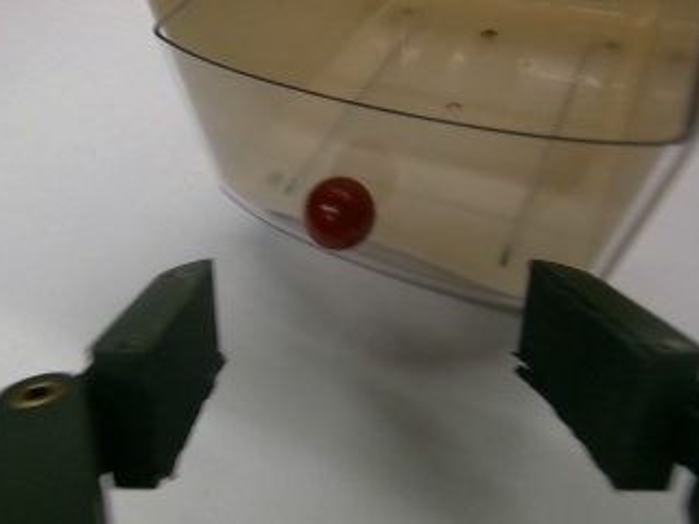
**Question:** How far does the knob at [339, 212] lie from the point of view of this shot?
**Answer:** Around 0.117 metres.

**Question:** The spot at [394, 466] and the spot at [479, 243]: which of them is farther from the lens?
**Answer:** The spot at [479, 243].

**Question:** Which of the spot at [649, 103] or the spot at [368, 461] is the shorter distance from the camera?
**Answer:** The spot at [368, 461].

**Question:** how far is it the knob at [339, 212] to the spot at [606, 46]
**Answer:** Around 0.192 metres.

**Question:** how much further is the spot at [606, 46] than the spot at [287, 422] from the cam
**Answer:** Around 0.088 metres.

